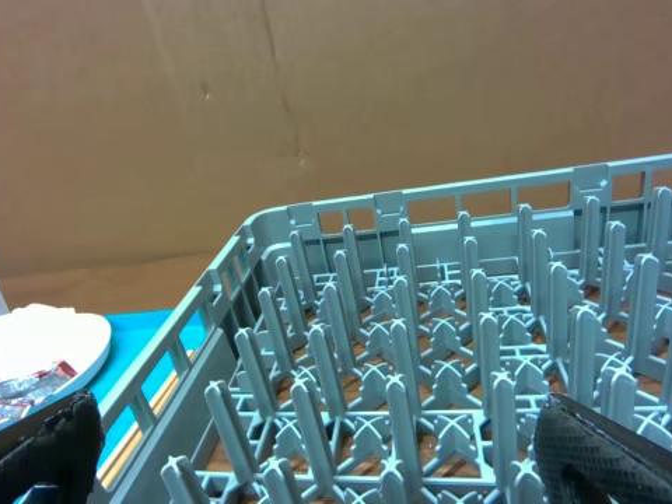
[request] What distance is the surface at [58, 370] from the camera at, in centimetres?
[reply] 41.6 cm.
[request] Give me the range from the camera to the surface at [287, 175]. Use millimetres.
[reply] 621 mm.
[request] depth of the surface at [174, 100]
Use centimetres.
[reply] 59.7 cm.
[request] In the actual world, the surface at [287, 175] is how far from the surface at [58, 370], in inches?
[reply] 14.0 in.
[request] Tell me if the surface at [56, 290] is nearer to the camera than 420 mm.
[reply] No.
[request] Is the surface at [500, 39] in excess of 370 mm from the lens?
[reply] Yes.
